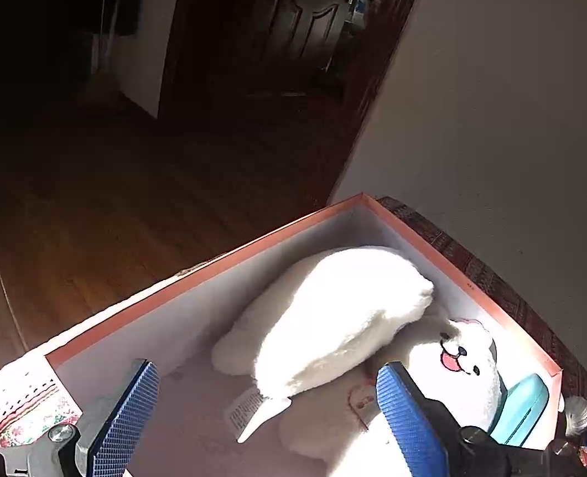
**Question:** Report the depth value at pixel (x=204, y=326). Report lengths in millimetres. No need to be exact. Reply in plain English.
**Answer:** The photo places pixel (x=204, y=326) at a depth of 260 mm.

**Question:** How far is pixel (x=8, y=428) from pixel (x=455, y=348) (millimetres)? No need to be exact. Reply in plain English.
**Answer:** Measured in 3D, the distance from pixel (x=8, y=428) to pixel (x=455, y=348) is 414 mm.

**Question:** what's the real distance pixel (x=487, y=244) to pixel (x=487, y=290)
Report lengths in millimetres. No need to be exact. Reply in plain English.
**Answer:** Taking depth into account, pixel (x=487, y=244) and pixel (x=487, y=290) are 212 mm apart.

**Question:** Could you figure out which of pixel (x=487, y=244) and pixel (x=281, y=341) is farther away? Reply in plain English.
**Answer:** Measured from the camera, the farther of pixel (x=487, y=244) and pixel (x=281, y=341) is pixel (x=487, y=244).

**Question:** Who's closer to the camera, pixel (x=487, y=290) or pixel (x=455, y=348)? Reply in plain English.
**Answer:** Between pixel (x=487, y=290) and pixel (x=455, y=348), the lens is nearest to pixel (x=455, y=348).

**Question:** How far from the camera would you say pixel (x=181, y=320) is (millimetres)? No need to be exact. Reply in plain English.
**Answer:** The distance between the camera and pixel (x=181, y=320) comes out to 228 mm.

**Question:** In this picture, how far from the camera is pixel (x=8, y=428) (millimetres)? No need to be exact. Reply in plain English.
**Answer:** The distance from the camera to pixel (x=8, y=428) is 194 mm.

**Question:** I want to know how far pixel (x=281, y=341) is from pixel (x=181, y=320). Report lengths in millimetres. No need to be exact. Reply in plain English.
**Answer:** The Euclidean distance from pixel (x=281, y=341) to pixel (x=181, y=320) measures 73 mm.

